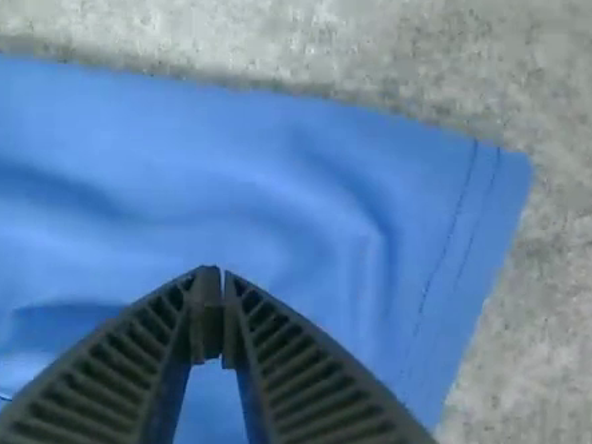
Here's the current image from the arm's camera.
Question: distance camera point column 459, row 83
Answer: 19.2 cm.

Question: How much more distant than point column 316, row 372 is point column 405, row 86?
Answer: 9.3 cm, approximately.

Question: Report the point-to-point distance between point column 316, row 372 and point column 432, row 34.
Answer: Somewhere around 12.7 cm.

